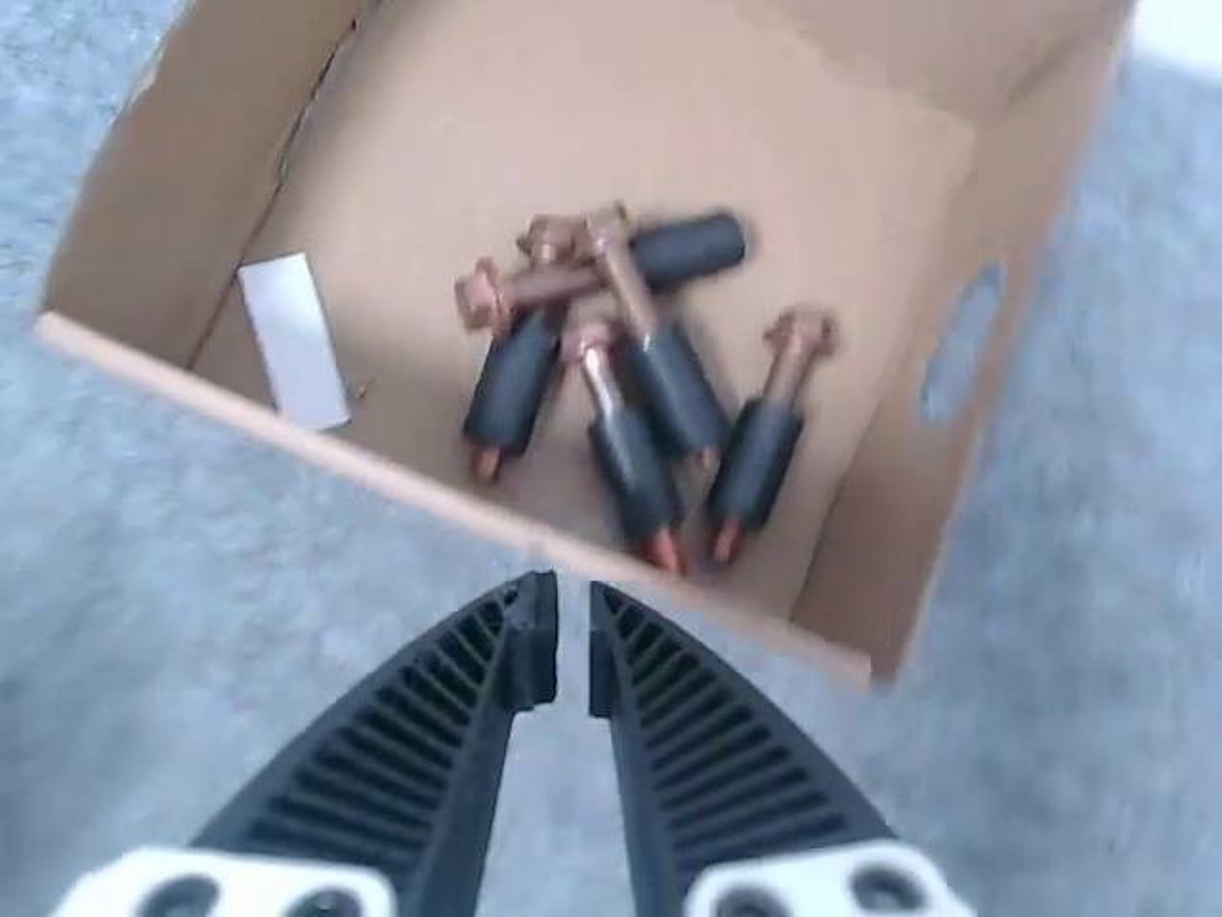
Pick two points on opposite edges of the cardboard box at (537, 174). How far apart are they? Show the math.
Actual span ≈ 20.0 cm
Endpoints: (164, 41), (1011, 343)
Apparent span = √((1011 − 164)² + (343 − 41)²) = 899 px
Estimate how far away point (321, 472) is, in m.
0.240
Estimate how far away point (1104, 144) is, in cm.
28.0
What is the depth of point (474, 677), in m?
0.112
